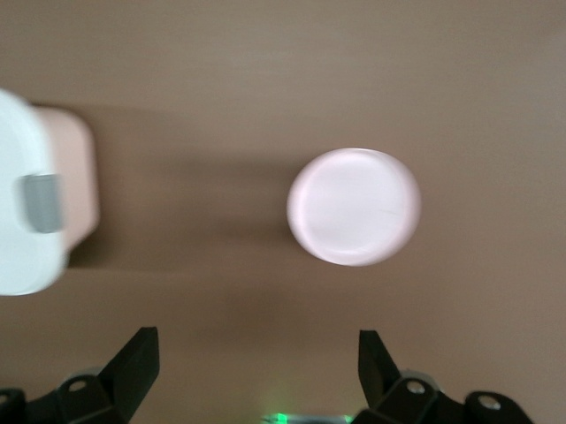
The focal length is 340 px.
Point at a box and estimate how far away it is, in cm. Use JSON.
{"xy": [31, 222], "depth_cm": 38.2}
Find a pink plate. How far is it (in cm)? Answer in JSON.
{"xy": [354, 206], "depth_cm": 53.8}
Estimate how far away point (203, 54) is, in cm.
47.5
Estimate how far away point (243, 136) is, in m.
0.51
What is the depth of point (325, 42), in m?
0.47
